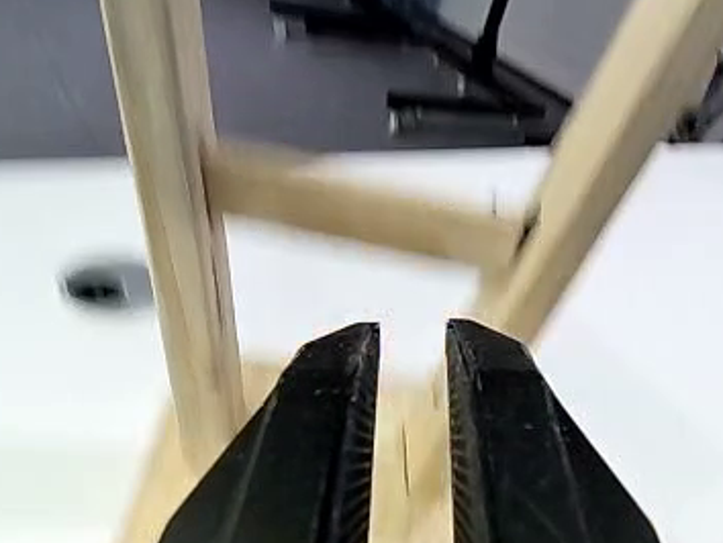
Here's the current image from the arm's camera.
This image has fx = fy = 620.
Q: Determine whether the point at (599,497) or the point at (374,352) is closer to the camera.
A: The point at (599,497)
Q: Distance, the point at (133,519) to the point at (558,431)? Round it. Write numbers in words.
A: Twenty-three centimetres
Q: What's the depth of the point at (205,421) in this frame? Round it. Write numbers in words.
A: Twenty centimetres
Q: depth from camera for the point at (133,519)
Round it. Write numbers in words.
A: Twenty-five centimetres
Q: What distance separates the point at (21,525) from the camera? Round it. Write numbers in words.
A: Twenty-five centimetres
